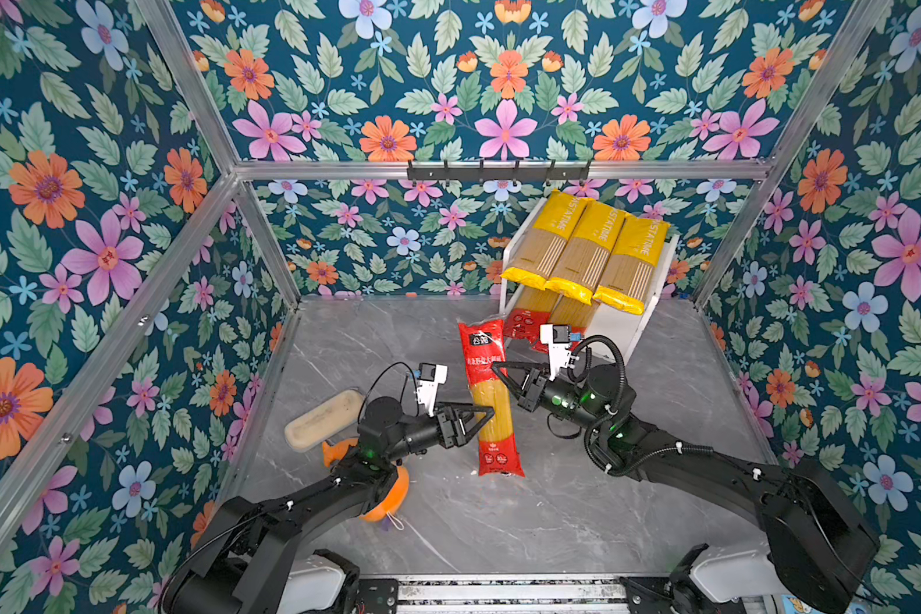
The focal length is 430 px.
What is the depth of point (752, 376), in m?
1.05
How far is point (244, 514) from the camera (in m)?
0.46
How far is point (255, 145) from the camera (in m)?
0.92
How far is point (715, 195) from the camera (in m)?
1.01
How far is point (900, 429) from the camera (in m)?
0.69
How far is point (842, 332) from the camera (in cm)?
79.7
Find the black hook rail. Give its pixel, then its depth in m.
(553, 172), 0.936 m
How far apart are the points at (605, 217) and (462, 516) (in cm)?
67.7
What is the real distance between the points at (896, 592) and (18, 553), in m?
1.28
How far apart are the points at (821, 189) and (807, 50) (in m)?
0.25
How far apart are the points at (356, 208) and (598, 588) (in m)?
0.97
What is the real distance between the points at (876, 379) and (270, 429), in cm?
119.3
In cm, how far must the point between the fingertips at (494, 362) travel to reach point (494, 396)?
5.9
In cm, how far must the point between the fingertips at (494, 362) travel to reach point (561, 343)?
12.4
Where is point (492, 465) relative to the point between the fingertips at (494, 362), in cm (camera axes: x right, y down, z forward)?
-0.3, 18.6, 2.4
